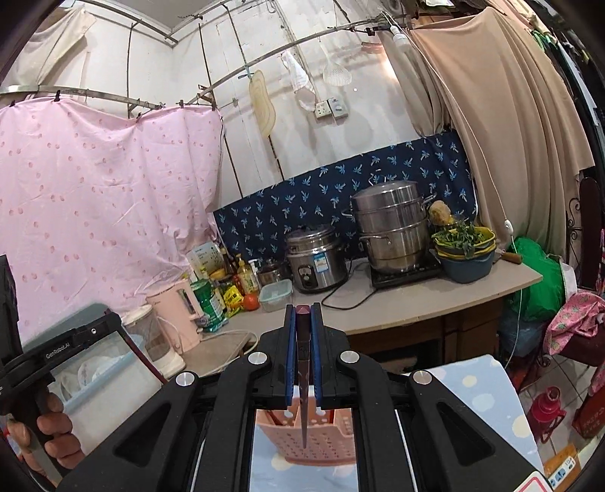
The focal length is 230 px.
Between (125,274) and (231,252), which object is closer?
(125,274)

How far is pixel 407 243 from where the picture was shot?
2.549 feet

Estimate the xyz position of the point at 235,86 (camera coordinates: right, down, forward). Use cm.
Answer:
(-43.7, -106.4, 116.5)

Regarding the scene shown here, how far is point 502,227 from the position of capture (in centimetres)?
79.9

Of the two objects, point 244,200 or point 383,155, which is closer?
point 383,155

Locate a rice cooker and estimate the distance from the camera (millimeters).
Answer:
[316,257], 955 millimeters

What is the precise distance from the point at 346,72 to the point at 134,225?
1.187 m

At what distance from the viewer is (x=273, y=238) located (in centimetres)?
131.1

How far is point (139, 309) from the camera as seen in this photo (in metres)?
0.611

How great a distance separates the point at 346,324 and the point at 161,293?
0.633 meters

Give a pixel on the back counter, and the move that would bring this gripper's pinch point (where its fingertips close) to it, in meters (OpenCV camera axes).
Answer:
[435, 299], offset (0.417, 0.107, 0.525)

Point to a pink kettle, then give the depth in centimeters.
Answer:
[178,314], 73.2 centimeters

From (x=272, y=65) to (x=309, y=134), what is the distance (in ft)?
1.807

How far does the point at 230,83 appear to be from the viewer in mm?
1160

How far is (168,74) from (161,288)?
1.532 metres

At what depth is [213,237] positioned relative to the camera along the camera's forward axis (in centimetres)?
136.4

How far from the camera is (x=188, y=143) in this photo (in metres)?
1.072

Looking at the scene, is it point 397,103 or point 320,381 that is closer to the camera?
point 320,381

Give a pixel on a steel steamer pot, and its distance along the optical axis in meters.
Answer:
[393, 235], 0.772 meters

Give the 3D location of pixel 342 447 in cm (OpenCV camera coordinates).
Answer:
(6.0, 30.1, 27.0)

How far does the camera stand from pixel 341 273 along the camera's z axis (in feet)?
3.334
